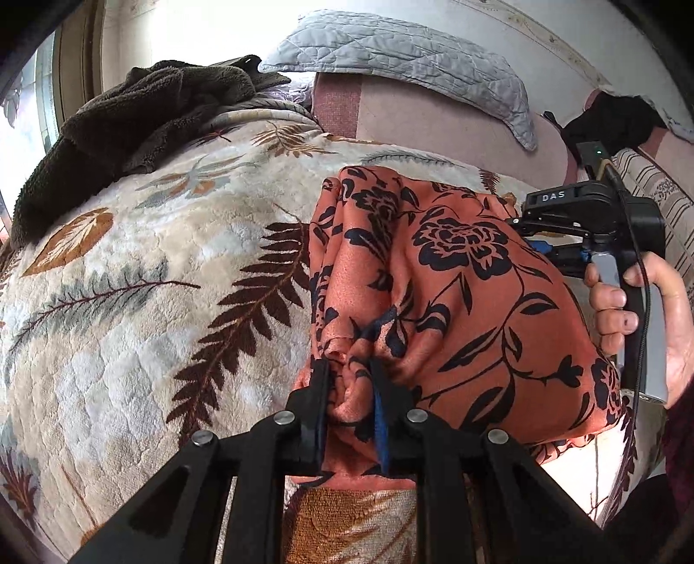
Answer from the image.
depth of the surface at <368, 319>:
0.12 m
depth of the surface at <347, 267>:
0.14 m
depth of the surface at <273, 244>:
0.22 m
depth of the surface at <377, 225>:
0.16 m
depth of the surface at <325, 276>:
0.15 m
